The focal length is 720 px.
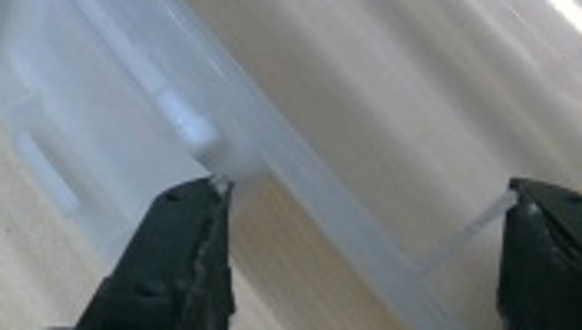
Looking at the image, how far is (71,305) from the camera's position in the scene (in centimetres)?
19.2

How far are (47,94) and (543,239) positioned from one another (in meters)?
0.155

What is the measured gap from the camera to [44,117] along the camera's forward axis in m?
0.203

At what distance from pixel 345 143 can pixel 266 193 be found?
0.082ft

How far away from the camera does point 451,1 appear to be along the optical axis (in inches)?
7.82

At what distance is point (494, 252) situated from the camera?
0.603 feet

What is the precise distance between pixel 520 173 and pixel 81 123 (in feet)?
0.394

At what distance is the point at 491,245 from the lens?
7.25 inches

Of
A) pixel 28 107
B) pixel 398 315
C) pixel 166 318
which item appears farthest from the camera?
pixel 28 107

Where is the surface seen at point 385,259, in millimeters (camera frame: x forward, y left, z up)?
(181, -24, -24)

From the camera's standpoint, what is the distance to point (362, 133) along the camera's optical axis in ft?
0.635

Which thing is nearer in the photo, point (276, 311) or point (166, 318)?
point (166, 318)

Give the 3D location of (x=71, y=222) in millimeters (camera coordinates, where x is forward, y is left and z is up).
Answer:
(197, 60, -16)

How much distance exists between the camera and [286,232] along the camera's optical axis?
0.625 ft

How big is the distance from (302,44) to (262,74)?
0.014 metres

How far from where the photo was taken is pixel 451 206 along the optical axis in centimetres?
18.7

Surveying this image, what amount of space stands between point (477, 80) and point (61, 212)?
119 mm

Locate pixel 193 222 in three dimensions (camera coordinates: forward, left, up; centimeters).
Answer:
(8.9, 1.2, -0.7)

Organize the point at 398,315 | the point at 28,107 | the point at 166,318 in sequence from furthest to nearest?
1. the point at 28,107
2. the point at 398,315
3. the point at 166,318

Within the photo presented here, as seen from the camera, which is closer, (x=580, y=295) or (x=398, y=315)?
(x=580, y=295)

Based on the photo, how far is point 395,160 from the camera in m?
0.191

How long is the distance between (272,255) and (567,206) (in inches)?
4.20
